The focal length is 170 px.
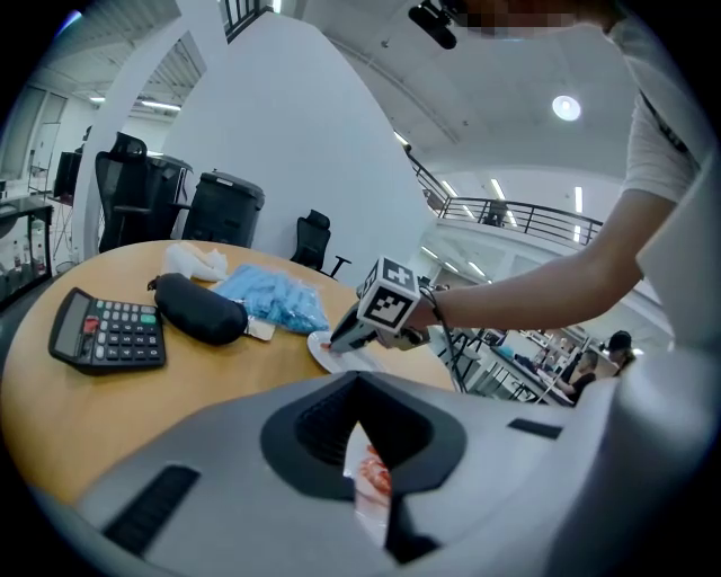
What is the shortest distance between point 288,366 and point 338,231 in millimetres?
2196

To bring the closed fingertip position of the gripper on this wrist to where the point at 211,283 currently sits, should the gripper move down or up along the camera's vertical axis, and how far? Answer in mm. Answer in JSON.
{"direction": "up", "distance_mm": 65}

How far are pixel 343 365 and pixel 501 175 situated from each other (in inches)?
217.16

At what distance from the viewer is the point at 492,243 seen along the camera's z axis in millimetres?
3094

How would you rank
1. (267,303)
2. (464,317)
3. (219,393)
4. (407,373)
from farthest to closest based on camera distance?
(407,373) → (267,303) → (464,317) → (219,393)

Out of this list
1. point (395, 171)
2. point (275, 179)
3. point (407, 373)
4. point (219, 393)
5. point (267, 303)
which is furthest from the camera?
point (395, 171)

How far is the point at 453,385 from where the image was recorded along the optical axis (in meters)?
0.41

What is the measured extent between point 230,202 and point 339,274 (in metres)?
1.71

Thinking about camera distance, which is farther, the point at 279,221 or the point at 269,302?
the point at 279,221

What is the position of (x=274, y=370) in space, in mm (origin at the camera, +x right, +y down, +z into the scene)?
(-125, 120, 220)

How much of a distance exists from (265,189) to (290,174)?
331mm

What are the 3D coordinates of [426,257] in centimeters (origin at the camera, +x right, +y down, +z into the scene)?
(208.3, -98.1, 508.5)

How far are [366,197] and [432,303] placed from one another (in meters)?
2.34

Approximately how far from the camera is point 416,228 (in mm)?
2914

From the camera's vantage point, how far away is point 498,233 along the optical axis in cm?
295.5

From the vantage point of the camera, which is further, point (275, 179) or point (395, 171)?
point (395, 171)

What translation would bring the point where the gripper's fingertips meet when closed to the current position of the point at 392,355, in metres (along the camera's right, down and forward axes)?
(0.078, 0.124, 0.318)

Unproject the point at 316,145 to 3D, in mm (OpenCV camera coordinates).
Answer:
(-512, -1669, 1609)

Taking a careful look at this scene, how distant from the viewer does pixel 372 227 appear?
2460mm

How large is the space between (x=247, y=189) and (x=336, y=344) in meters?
1.38

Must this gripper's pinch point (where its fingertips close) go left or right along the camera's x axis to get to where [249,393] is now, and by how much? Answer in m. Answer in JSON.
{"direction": "left", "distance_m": 0.142}

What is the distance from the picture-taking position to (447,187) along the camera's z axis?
14.253ft

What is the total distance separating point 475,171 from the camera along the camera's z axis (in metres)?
3.43

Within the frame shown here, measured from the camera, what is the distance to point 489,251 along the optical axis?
3.36 metres

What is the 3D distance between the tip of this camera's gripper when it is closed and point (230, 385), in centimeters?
18.5

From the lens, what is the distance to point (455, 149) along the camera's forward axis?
11.244 ft

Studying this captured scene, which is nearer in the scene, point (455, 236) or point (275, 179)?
point (275, 179)
